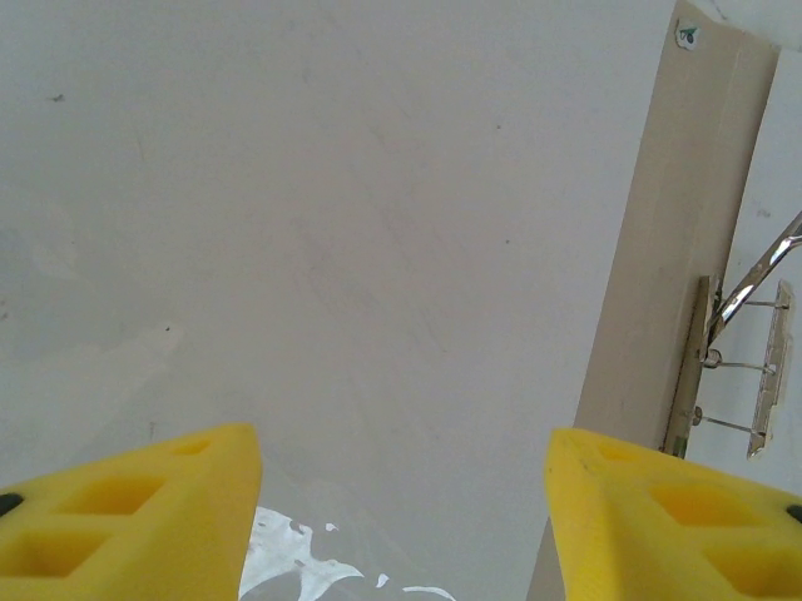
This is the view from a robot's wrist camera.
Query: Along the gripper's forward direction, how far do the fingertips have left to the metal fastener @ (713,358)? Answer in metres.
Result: 0.102 m
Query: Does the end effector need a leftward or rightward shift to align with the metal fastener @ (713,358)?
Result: right
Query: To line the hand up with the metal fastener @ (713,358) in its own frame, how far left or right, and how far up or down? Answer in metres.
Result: 0.132 m to the right, 0.052 m down
